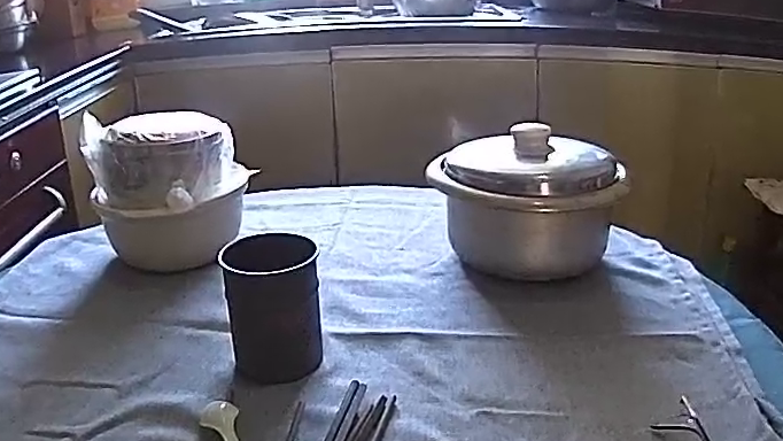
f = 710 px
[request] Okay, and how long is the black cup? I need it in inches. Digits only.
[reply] 5.0
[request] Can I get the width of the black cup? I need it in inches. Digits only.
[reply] 2.9
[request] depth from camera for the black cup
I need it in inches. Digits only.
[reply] 21.3
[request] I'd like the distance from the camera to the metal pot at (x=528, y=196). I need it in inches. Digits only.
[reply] 25.7
